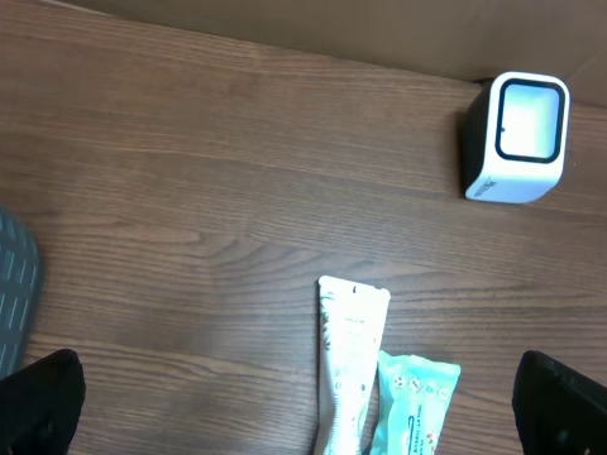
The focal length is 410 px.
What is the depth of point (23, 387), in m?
0.073
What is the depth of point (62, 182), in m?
0.437
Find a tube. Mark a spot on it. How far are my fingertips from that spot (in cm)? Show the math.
Where the fingertips would meet: pixel (289, 374), depth ~ 9.5 cm
Tube: pixel (419, 379), depth ~ 38.8 cm
Forward = object depth - fingertip depth = 38.8 - 9.5 = 29.3 cm
Right of the fingertips ~ 12.0 cm
Down from the fingertips ~ 10.9 cm
Total distance = sqrt(forward**2 + right**2 + down**2) = sqrt(29.3**2 + 12.0**2 + 10.9**2) = 33.5 cm
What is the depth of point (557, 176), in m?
0.431
